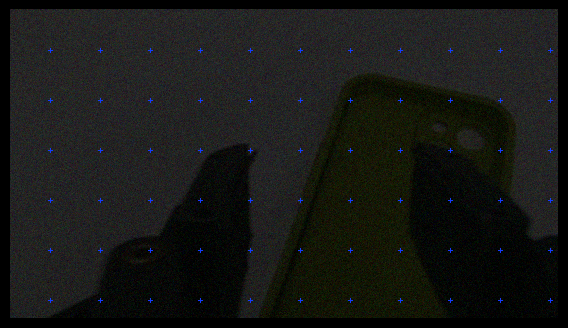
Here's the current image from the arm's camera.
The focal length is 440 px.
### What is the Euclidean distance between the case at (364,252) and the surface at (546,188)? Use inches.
3.2

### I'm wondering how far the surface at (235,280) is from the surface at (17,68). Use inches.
8.5

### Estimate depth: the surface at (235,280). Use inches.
3.3

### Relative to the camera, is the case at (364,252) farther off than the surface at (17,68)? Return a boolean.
False

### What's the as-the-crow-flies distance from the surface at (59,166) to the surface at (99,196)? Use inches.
1.1

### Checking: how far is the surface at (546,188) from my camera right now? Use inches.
7.0

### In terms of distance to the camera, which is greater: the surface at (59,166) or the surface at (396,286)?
surface at (59,166)

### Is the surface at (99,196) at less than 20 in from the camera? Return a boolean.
True

